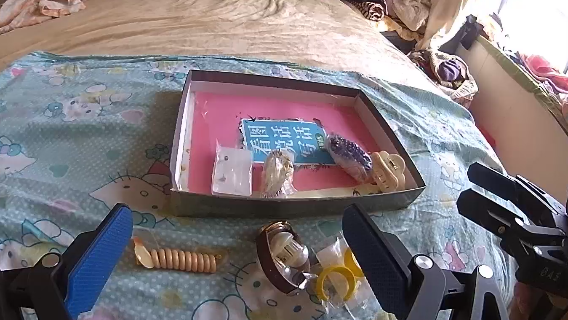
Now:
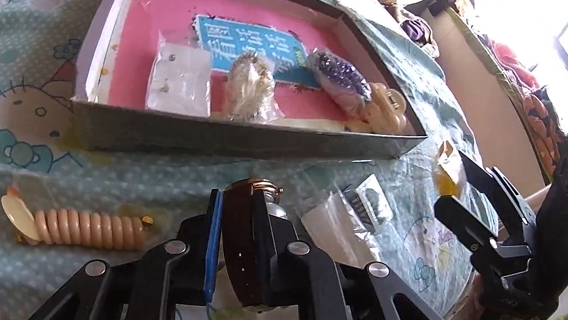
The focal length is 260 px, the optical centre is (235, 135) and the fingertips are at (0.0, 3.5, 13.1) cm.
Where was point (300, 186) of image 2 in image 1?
[312, 236]
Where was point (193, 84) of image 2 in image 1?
[240, 175]
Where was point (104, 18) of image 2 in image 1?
[179, 132]
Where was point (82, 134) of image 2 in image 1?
[175, 208]
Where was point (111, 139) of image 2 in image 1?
[192, 210]
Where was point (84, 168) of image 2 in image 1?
[175, 226]
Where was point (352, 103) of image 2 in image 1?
[357, 173]
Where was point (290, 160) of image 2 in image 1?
[307, 218]
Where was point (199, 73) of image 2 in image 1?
[243, 168]
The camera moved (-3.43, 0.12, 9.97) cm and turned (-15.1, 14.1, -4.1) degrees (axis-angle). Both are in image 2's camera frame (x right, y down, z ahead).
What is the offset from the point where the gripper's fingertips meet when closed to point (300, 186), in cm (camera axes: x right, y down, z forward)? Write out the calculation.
In image 1: (312, 236)
Lens distortion: too large to triangulate
Estimated depth ≈ 17.6 cm
Right of the camera = (x - centre x) · depth / focal length = (300 - 235) · 17.6 / 260 = 4.4 cm
Down from the camera = (y - centre y) · depth / focal length = (186 - 135) · 17.6 / 260 = 3.5 cm
From the fingertips = (right, down, depth) - fingertips = (4.4, 3.5, 17.6) - (0.0, 3.5, 13.1) = (4.4, 0.0, 4.5) cm
Is that point where the fingertips would close? no
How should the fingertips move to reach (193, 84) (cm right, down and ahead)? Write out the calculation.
In image 1: (240, 175)
Lens distortion: small
With the camera's turn undone = (240, 175) rotated by (15.1, -14.1, 4.1) degrees = (174, 104)
Shift in y = 104 - 84 = 20 px
Pixels from centre = 104 - 135 = -31 px
Depth = (focal length · move down - pixels from centre · move ahead) / shift = (260 · 0.12 - (-31) · 9.97) / 20 = (31.2 - (-309.07)) / 20 = 340.27 / 20 = 17.0 cm
Right of the camera = (x - centre x) · depth / focal length = (193 - 235) · 17.0 / 260 = -2.7 cm
Down from the camera = (y - centre y) · depth / focal length = (84 - 135) · 17.0 / 260 = -3.3 cm
From the fingertips = (right, down, depth) - fingertips = (-2.7, -3.3, 17.0) - (0.0, 3.5, 13.1) = (-2.7, -6.8, 3.9) cm
Is that point where the fingertips would close? no
